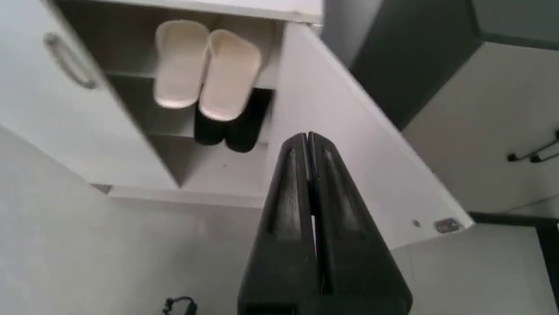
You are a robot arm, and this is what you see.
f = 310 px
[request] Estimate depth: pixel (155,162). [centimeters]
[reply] 76.6
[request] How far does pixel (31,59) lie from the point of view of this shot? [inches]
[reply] 16.8
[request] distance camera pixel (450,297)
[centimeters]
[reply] 107.7
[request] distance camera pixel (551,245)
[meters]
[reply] 1.119
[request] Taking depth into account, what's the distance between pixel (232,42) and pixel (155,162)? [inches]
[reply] 14.7
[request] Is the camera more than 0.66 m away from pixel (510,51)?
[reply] no
